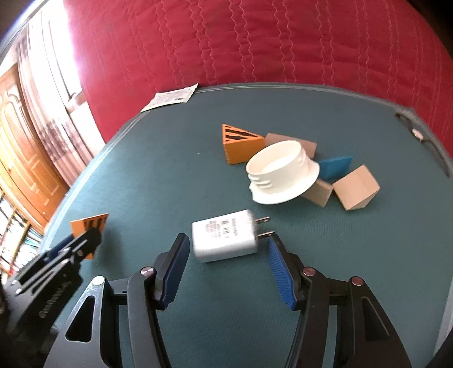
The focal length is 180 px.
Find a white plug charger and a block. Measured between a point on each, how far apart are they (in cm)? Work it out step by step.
White plug charger: pixel (230, 235), depth ≈ 11.8 cm
Block: pixel (357, 188), depth ≈ 12.3 cm
Offset across the image ≈ 11.7 cm
Depth offset = 12.3 - 11.8 = 0.5 cm
Total distance = √(offset across the image² + depth offset²) = √(11.7² + 0.5²) = 11.7 cm
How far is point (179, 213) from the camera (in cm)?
16.4
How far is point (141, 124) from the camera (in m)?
0.33
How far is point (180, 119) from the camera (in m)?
0.30
